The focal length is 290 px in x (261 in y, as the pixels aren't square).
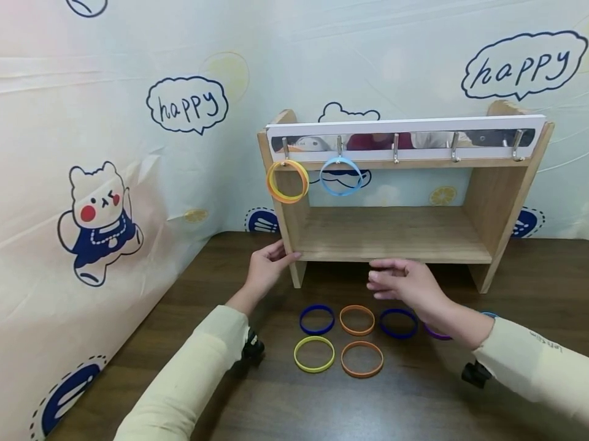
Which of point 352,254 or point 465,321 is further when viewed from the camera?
point 352,254

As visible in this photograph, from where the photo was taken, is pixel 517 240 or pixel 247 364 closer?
pixel 247 364

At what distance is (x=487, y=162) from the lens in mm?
380

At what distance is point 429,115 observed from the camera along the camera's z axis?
0.543 m

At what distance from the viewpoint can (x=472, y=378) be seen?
0.357m

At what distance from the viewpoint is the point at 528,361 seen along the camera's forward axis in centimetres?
28.9

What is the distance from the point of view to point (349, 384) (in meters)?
0.442

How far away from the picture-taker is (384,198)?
0.680 meters

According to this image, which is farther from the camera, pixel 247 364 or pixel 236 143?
pixel 236 143

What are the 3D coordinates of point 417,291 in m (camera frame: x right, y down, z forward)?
(0.163, 0.105, 0.367)

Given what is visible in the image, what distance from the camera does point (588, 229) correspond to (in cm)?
60.7

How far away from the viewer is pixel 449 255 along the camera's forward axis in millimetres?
511

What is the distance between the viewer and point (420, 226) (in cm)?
60.2

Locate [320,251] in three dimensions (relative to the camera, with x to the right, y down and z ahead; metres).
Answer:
(0.052, 0.068, 0.574)

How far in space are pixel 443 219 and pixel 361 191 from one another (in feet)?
0.662

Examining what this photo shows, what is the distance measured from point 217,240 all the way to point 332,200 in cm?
36.1

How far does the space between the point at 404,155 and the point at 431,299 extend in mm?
225

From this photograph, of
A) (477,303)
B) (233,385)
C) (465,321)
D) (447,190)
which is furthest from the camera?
(447,190)

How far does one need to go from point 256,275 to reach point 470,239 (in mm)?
428

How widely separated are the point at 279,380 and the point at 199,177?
49.2cm

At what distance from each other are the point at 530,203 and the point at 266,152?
61.7 centimetres

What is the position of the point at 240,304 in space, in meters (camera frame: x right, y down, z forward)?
(-0.087, 0.153, 0.488)

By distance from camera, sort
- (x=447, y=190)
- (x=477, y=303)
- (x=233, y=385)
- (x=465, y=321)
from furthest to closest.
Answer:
1. (x=447, y=190)
2. (x=477, y=303)
3. (x=233, y=385)
4. (x=465, y=321)
